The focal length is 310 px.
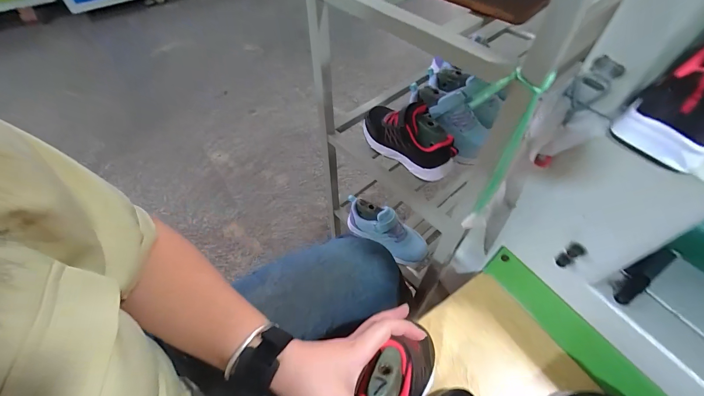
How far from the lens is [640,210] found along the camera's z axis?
10.35 inches

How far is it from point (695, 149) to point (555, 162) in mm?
101

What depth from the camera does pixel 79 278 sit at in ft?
0.616

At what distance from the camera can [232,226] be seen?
1412mm

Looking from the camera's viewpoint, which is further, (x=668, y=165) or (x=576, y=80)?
(x=576, y=80)

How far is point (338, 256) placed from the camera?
1.477 feet

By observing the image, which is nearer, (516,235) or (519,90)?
(519,90)

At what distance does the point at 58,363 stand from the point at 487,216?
0.438m

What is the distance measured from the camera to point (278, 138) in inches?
70.40

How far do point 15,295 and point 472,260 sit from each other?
52.1 centimetres

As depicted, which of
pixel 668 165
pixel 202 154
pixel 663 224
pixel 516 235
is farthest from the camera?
pixel 202 154

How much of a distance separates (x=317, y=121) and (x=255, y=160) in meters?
0.438

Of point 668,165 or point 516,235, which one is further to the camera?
point 516,235

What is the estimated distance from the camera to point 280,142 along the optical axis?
5.787 ft

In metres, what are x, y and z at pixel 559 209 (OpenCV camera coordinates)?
(0.221, 0.012, 0.330)

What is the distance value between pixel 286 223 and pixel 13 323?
4.195 ft

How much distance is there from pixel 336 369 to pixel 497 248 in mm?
284

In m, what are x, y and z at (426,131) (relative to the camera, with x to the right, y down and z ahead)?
(0.109, -0.097, 0.452)

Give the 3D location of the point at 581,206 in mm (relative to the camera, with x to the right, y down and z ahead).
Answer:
(229, 9, 309)

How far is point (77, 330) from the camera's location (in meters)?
0.176

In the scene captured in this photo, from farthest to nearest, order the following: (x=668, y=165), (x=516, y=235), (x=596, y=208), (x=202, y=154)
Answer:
(x=202, y=154) > (x=516, y=235) > (x=596, y=208) > (x=668, y=165)

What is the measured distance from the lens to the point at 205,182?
159.4 centimetres

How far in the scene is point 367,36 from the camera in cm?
37.6
